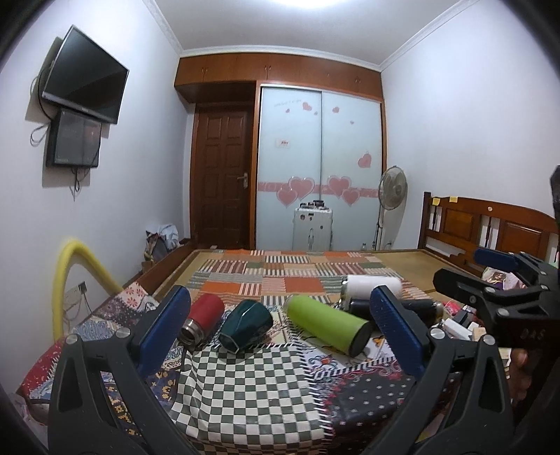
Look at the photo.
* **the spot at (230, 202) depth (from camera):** 9.4 feet
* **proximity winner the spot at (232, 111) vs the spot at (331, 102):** the spot at (331, 102)
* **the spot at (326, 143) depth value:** 7.4 feet
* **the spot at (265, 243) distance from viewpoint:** 7.9 feet
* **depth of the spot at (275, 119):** 7.2 feet
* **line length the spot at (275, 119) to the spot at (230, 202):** 4.2 feet
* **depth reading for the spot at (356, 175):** 7.7 feet
